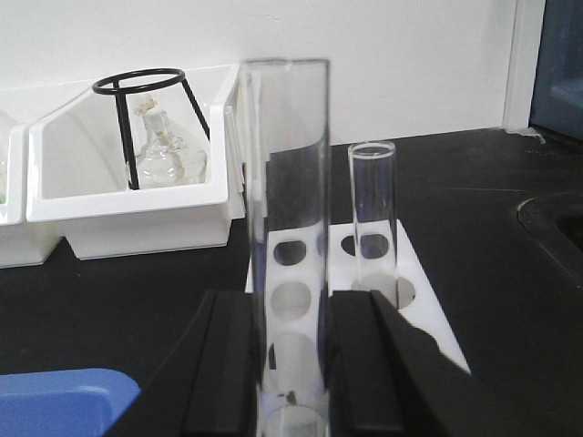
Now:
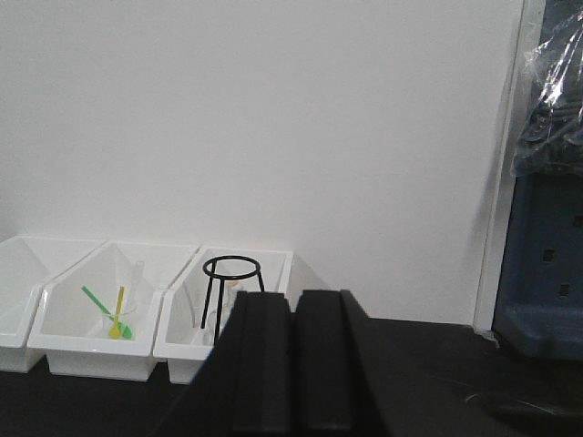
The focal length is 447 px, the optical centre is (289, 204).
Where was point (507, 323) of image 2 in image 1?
[556, 107]
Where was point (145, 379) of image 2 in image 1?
[37, 261]
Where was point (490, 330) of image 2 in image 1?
[528, 127]
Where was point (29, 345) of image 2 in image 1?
out of view
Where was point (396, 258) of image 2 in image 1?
[390, 46]
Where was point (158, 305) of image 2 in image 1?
[20, 145]
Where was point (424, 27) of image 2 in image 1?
out of view
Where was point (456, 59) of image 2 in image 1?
out of view
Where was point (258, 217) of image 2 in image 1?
[178, 16]
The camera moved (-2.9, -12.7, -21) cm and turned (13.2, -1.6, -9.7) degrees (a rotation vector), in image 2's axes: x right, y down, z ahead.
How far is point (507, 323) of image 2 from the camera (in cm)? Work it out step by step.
Match in image 1: (556, 107)
Lens distortion: small
With the camera's turn undone = (556, 107) rotated by (-13.2, 1.6, 9.7) degrees = (574, 258)
Disparity in x = 574 - 507 = 67 px
Pixels from centre = 574 - 289 = 285 px
Depth = (focal length · move right - pixels from centre · move ahead) / disparity = (447 · (-2.9) - 285 · (-21)) / 67 = (-1296.3 - (-5985)) / 67 = 4688.7 / 67 = 70.0 cm
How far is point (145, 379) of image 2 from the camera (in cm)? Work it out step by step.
Match in image 1: (37, 261)
Lens distortion: small
With the camera's turn undone = (37, 261) rotated by (-13.2, 1.6, 9.7) degrees = (27, 323)
Disparity in x = 27 - 145 = -118 px
Pixels from centre = 27 - 289 = -262 px
Depth = (focal length · move right - pixels from centre · move ahead) / disparity = (447 · (-2.9) - (-262) · (-21)) / (-118) = (-1296.3 - 5502) / (-118) = -6798.3 / (-118) = 57.6 cm
